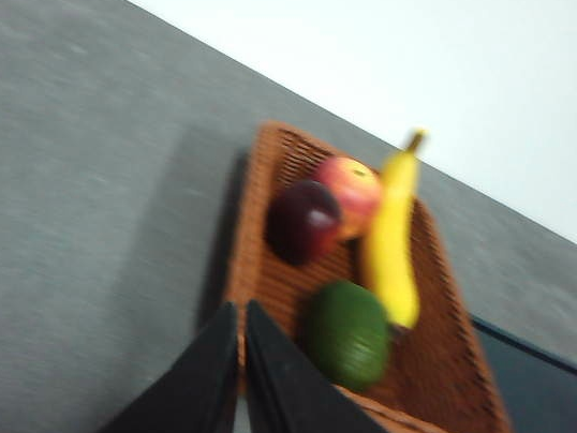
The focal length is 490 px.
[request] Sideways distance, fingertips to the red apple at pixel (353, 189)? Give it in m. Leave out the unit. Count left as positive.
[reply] -0.093
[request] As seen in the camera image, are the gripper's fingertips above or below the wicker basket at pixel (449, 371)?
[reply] above
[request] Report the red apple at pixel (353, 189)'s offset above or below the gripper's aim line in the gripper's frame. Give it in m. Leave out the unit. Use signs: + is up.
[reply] -0.065
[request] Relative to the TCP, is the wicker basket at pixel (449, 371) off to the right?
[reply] yes
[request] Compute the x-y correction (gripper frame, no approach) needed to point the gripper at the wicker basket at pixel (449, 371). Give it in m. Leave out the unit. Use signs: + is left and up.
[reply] [-0.144, -0.161]
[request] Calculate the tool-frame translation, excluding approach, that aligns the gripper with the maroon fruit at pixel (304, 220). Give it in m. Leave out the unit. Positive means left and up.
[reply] [-0.046, -0.074]
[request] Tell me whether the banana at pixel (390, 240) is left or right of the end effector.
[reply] right
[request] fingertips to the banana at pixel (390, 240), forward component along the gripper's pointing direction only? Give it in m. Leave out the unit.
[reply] 0.276
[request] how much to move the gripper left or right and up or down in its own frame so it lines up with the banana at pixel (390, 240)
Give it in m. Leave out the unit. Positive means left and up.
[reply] [-0.127, -0.110]
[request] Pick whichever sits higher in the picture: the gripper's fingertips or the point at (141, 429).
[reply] the gripper's fingertips
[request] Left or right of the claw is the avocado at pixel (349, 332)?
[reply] right
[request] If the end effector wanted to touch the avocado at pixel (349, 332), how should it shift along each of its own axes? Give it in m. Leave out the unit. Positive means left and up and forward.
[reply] [-0.065, -0.112, 0.149]
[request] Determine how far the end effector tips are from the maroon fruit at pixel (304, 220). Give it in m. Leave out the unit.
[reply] 0.251
